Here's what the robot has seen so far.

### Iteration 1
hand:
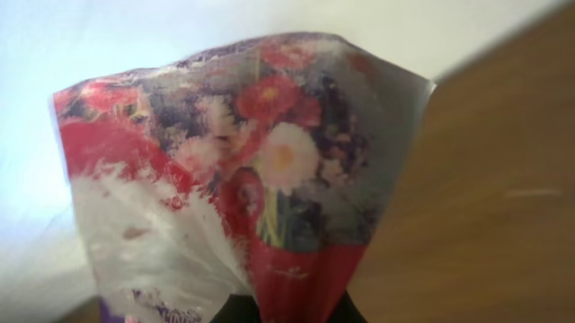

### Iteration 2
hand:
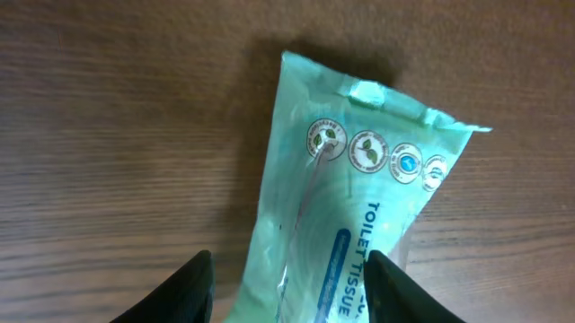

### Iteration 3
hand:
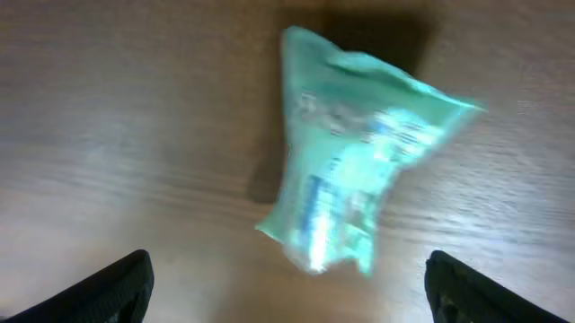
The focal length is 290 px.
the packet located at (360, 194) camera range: 5.1 in
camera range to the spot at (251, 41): 5.8 in
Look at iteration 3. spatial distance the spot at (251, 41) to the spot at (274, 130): 2.0 in
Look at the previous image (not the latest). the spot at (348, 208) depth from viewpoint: 3.8 in
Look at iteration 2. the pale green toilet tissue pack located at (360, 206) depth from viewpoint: 3.8 in
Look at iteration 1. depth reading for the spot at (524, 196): 6.6 in
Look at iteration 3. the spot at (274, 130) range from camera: 6.7 in
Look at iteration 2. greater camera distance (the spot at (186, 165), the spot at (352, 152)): The spot at (186, 165)
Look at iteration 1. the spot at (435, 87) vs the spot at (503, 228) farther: The spot at (435, 87)
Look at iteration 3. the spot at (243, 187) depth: 7.8 in
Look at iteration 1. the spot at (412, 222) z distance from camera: 8.0 in
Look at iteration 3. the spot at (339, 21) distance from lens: 5.2 in
